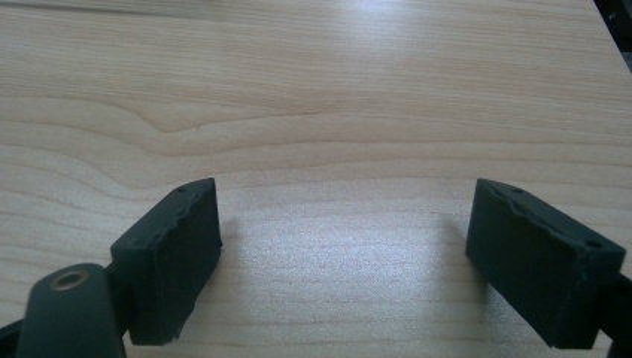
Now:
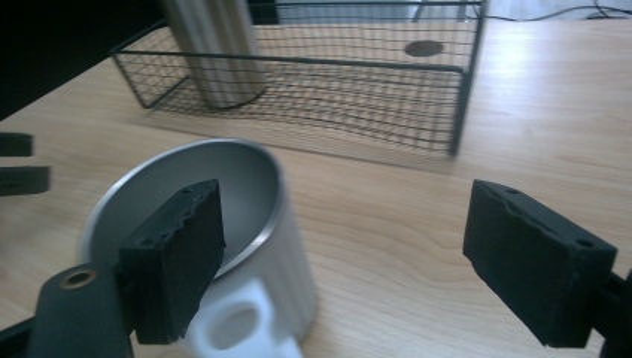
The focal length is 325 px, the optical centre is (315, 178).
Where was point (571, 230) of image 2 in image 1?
on the gripper
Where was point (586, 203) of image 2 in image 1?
[383, 40]
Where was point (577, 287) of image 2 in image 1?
on the gripper
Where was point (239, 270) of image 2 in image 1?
moved
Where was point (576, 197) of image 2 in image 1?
[371, 33]
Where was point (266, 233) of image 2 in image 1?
out of view
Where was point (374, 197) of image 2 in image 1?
[67, 65]
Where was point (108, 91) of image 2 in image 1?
out of view
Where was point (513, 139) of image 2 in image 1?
out of view
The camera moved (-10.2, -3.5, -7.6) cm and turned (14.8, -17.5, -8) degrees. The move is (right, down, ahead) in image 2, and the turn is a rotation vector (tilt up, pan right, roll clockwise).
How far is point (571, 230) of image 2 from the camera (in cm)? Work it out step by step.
Same point in image 1: it moves with the camera, so can't triangulate
Depth: about 6.4 cm
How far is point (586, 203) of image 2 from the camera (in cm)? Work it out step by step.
Same point in image 1: (383, 40)
Lens distortion: small
Corrected for the turn = (383, 40) rotated by (-14.8, 17.5, 8) degrees = (503, 139)
Disparity in x = 503 - 586 = -83 px
Pixels from centre = 503 - 315 = 188 px
Depth = (focal length * move right - pixels from centre * move ahead) / disparity = (325 * (-10.2) - 188 * (-7.6)) / (-83) = (-3315 - (-1428.8)) / (-83) = -1886.2 / (-83) = 22.7 cm
